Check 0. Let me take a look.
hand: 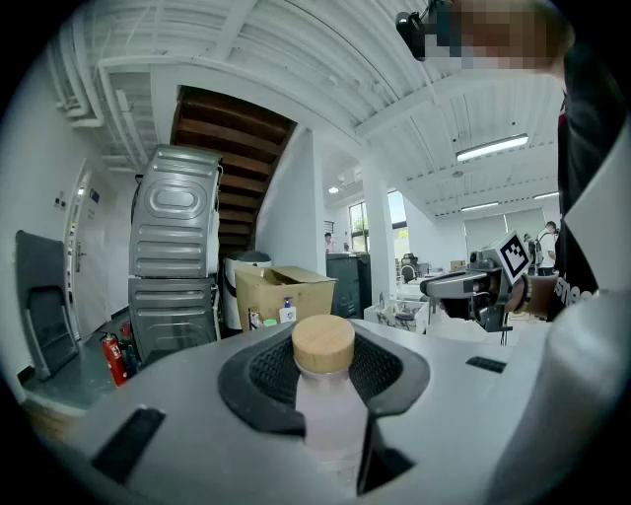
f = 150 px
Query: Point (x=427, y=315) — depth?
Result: 1.12 m.
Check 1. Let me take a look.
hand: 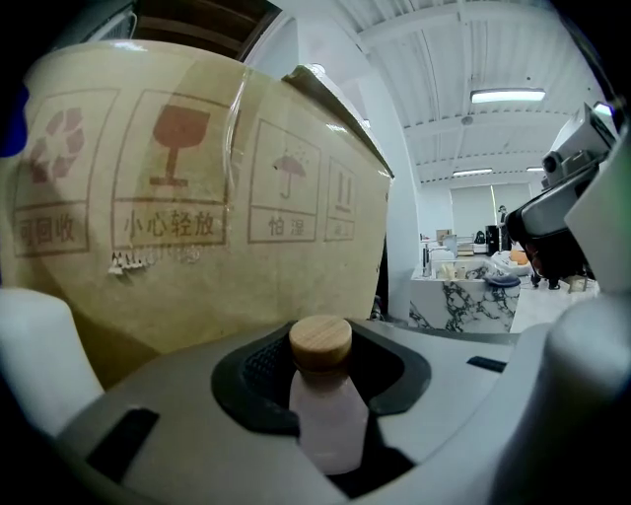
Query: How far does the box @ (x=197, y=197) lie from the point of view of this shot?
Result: 0.05 m.
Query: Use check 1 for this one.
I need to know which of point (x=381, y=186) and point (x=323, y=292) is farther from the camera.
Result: Point (x=381, y=186).
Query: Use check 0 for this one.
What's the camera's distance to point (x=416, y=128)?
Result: 1.43 m.
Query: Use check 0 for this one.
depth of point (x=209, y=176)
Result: 0.79 m.
